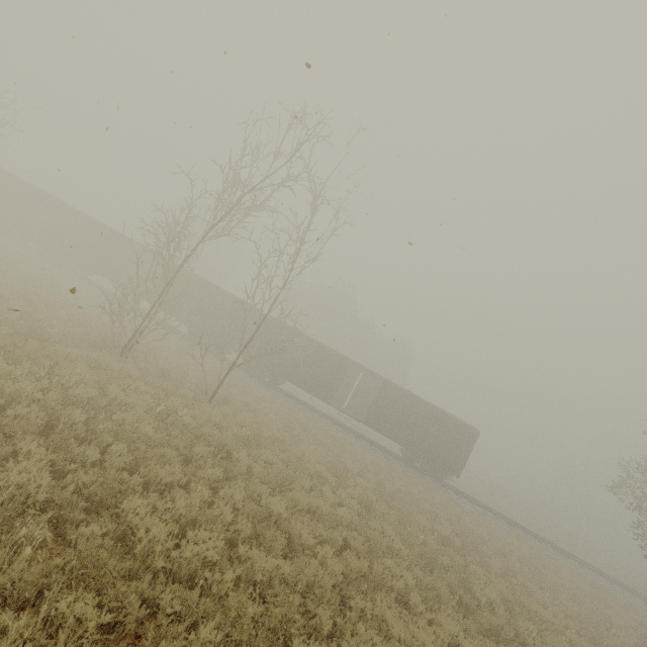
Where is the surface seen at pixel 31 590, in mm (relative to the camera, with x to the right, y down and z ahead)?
(-3201, 2935, 3551)

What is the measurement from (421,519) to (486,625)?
5.68 meters

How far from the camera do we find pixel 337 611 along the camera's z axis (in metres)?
5.53

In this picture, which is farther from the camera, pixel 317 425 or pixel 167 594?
pixel 317 425

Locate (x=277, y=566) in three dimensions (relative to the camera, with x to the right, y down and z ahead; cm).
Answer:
(-85, 450, 599)

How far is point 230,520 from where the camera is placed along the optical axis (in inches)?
242

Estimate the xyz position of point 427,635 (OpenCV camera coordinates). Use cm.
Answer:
(194, 585, 607)

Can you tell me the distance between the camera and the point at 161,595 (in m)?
4.10

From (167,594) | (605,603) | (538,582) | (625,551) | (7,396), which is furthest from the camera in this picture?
(625,551)

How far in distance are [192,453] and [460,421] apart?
2135 centimetres

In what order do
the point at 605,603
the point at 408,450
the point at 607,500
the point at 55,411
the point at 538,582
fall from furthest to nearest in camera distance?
the point at 607,500 > the point at 408,450 > the point at 605,603 > the point at 538,582 > the point at 55,411

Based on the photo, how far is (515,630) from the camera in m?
8.16

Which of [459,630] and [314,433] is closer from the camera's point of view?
[459,630]

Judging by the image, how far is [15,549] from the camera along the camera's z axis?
13.3ft

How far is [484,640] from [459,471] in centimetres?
1790

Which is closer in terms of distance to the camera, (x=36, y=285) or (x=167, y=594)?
(x=167, y=594)

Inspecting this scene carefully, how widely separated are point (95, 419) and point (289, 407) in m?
15.0

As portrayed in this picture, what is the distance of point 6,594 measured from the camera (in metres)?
3.30

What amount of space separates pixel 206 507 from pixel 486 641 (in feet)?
22.0

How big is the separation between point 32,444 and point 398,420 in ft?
72.6

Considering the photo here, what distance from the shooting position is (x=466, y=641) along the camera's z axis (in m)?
6.54

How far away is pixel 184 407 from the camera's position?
10.2 meters
